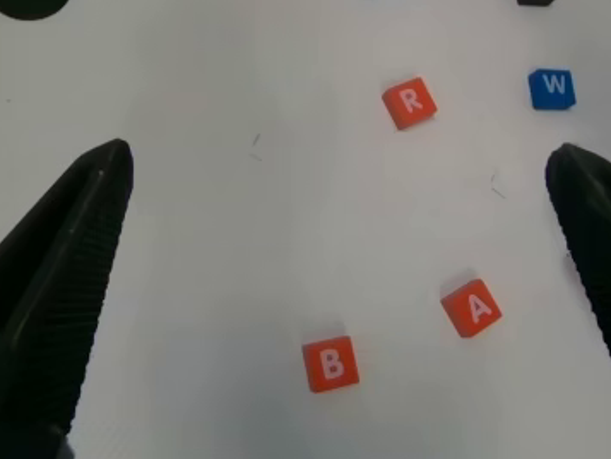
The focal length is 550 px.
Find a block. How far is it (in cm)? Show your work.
Pixel: (327, 355)
Opposite edges: (325, 341), (335, 388)
Size in pixels = √((335 − 325)² + (388 − 341)²) = 48 px
True size ≈ 2.9 cm
Depth = focal length × true size ÷ size in pixels = 550 × 2.9 ÷ 48 = 33.2 cm
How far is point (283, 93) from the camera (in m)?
0.406
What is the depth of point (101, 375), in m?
0.332
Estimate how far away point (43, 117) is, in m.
0.367
